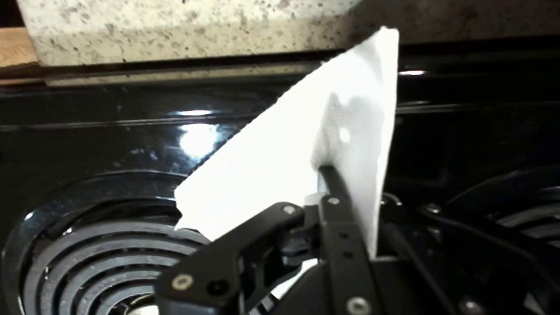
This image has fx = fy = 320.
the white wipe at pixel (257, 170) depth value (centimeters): 16.9
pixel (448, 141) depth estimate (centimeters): 15.9
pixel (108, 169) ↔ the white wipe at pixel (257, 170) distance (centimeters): 8.3
